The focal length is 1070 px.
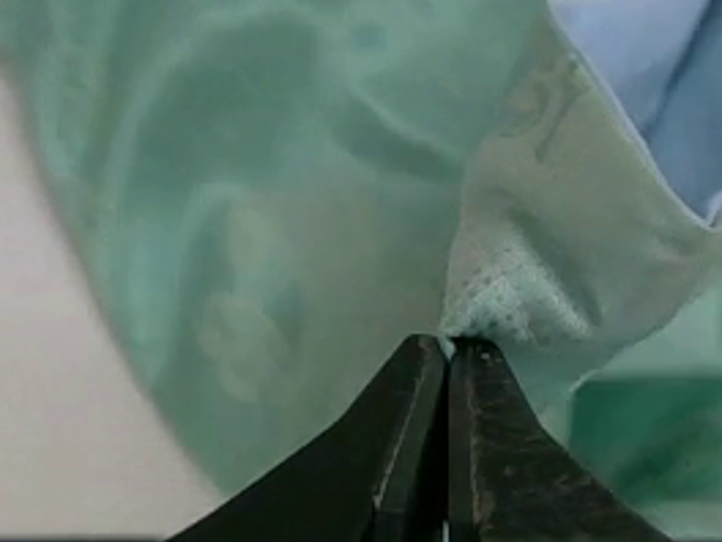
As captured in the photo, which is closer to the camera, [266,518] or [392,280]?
[266,518]

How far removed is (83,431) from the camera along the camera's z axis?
38.4 cm

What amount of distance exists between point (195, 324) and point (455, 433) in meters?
0.287

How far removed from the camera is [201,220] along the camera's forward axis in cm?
39.0

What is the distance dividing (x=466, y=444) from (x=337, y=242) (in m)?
0.288

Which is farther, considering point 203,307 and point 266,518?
point 203,307

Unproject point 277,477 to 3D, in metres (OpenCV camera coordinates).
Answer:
(-0.007, 0.018, 0.096)

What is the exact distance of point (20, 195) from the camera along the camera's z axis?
39.7 cm

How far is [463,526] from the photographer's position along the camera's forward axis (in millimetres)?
83

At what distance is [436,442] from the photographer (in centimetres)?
11.0

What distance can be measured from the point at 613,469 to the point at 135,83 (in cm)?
21.6

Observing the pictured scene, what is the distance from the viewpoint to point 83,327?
0.390m

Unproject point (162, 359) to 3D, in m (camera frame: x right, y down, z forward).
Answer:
(-0.068, 0.031, 0.385)

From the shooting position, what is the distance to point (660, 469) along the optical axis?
0.356 meters

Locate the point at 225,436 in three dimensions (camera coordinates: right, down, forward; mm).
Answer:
(-46, 57, 381)

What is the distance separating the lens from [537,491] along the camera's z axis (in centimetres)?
9.0

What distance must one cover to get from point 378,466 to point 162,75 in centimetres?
31.6

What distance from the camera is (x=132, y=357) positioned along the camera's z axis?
38.5 centimetres

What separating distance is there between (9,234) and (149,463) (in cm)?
9.6

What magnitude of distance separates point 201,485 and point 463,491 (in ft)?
0.987
